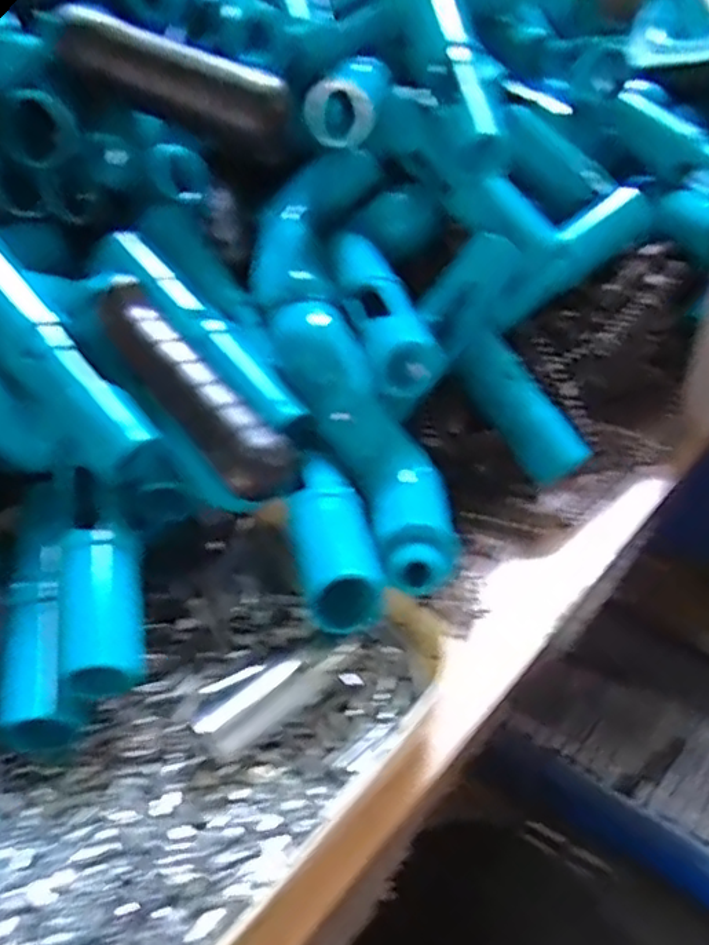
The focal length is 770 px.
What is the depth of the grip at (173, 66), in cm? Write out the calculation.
Endpoints: (54, 31), (289, 119)
Real size ≈ 11.3 cm
Size in the image = √((289 − 54)² + (119 − 31)²) = 251 px
Depth = focal length × real size ÷ size in the image = 770 × 11.3 ÷ 251 = 34.7 cm
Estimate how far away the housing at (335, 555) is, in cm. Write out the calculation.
Endpoints: (305, 457), (360, 631)
Real size ≈ 7.5 cm
Size in the image = √((360 − 305)² + (631 − 457)²) = 182 px
Depth = focal length × real size ÷ size in the image = 770 × 7.5 ÷ 182 = 31.7 cm
